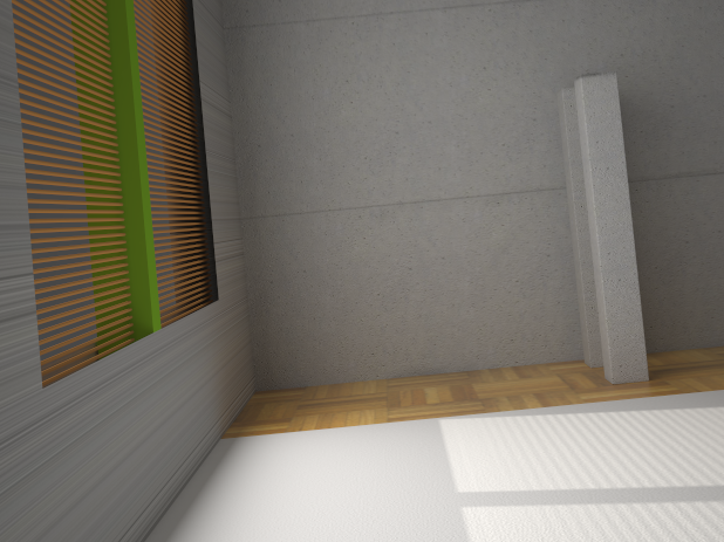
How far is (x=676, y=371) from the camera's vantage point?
19.1 ft

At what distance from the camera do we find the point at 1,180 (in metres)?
2.54

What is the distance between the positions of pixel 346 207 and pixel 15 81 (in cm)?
397

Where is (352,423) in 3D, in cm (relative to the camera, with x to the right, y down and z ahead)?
(-5, 76, 532)

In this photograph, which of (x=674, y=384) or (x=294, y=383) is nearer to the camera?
(x=674, y=384)

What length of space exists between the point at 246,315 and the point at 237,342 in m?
0.48

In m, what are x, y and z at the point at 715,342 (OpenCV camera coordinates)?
(2.23, 0.45, 6.56)

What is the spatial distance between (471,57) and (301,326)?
2015 millimetres

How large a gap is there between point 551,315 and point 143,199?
3327 millimetres

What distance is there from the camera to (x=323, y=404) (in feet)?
19.5

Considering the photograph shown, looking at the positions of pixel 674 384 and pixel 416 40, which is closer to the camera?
pixel 674 384

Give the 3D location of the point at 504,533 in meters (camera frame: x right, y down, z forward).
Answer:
(0.45, 0.82, 3.33)

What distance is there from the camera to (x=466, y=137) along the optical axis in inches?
257

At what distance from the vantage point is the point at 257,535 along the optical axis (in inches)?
141

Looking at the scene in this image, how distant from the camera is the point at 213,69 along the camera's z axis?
598cm

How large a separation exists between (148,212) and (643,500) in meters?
2.10

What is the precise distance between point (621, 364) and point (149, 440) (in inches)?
111

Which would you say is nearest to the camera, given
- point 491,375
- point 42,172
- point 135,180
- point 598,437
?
point 42,172

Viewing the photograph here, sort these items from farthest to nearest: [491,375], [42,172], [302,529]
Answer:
[491,375] > [302,529] > [42,172]

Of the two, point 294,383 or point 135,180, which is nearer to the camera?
point 135,180

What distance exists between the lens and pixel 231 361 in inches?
228

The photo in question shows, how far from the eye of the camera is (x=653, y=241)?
21.4ft

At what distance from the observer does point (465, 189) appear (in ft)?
21.5
